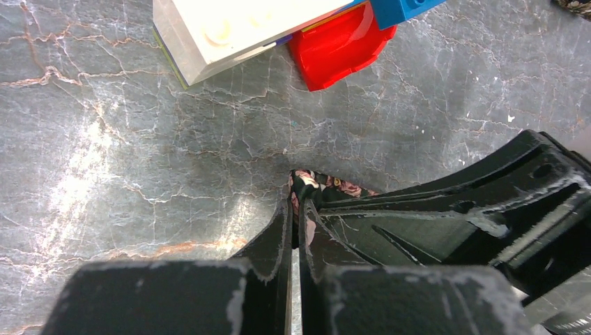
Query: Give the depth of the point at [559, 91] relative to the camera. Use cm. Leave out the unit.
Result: 32.3
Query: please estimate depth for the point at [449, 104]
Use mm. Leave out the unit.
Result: 252
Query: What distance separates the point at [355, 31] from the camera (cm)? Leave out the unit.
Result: 17.7
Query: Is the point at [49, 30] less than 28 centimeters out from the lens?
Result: yes
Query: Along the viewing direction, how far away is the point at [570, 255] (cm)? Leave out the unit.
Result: 12.0
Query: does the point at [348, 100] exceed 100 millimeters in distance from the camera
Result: yes
